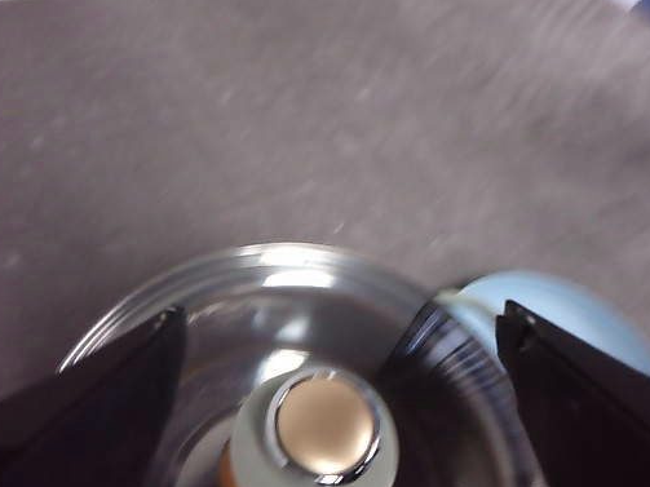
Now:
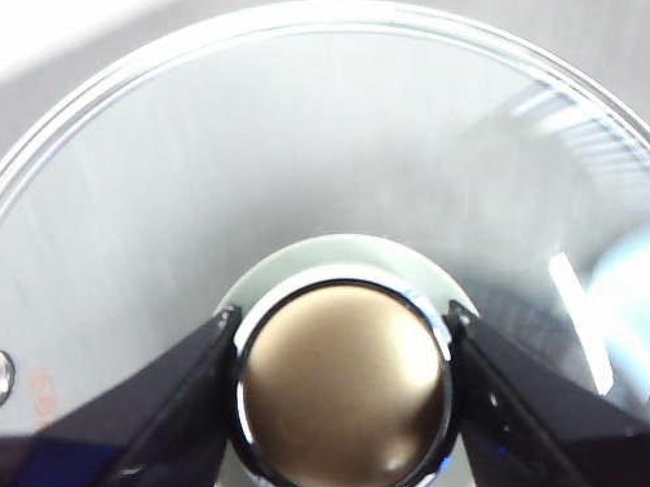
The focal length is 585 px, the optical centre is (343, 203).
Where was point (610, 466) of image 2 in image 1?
on the gripper
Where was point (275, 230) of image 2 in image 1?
[140, 228]
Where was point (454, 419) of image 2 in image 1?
on the gripper
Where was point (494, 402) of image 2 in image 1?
on the gripper
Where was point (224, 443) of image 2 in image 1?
on the gripper
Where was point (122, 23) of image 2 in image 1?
out of view
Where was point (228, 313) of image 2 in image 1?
on the gripper
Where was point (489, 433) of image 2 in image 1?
on the gripper
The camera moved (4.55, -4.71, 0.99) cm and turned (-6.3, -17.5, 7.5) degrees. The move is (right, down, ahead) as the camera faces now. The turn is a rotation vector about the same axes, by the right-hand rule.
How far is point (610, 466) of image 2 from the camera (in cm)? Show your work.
Match in image 1: it moves with the camera, so can't triangulate
Estimated depth ≈ 6.5 cm
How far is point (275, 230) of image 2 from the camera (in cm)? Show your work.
Match in image 1: (140, 228)
Lens distortion: small
Corrected for the turn = (140, 228) rotated by (6.3, 17.5, -7.5) degrees = (327, 177)
Disparity in y = 177 - 230 = -53 px
Pixels from centre = 177 - 203 = -26 px
Depth = (focal length * move down - pixels from centre * move ahead) / disparity = (585 * (-4.71) - (-26) * 0.99) / (-53) = (-2755.35 - (-25.74)) / (-53) = -2729.61 / (-53) = 51.5 cm
